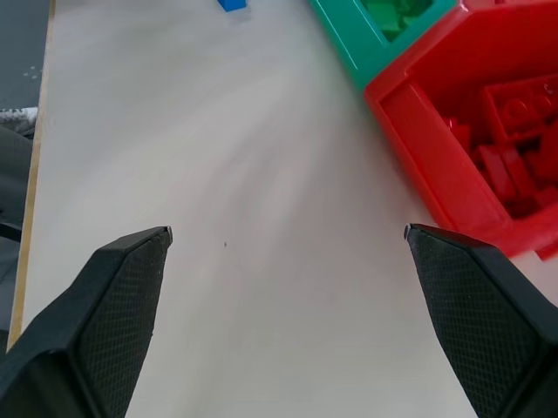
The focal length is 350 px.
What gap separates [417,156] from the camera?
0.612 feet

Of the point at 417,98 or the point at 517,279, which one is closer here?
the point at 517,279

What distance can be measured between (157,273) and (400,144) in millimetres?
152

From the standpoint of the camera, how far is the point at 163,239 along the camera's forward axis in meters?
0.096

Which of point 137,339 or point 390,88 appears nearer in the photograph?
point 137,339

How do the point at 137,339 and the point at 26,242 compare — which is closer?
the point at 137,339

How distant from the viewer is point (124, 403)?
7.0cm

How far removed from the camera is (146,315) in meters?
0.082

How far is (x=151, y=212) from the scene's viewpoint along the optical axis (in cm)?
19.7

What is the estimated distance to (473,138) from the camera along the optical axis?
0.647 feet

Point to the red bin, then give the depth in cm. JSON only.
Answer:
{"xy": [426, 152], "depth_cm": 18.2}

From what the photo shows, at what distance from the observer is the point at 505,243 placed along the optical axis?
0.492 ft

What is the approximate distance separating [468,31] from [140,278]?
7.62 inches

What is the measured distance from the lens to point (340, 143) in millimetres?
225

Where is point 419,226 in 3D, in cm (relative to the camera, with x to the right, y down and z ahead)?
(4.2, 0.5, 9.9)

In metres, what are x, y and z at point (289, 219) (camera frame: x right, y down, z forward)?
(0.009, 0.006, 0.198)

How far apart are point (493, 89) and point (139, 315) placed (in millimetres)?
210

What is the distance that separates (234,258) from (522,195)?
0.503 ft
